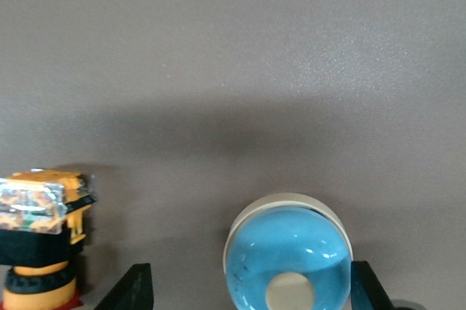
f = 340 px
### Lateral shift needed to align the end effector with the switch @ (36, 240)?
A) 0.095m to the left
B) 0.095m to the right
A)

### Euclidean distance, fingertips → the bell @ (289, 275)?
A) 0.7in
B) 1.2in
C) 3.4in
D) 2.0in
B)

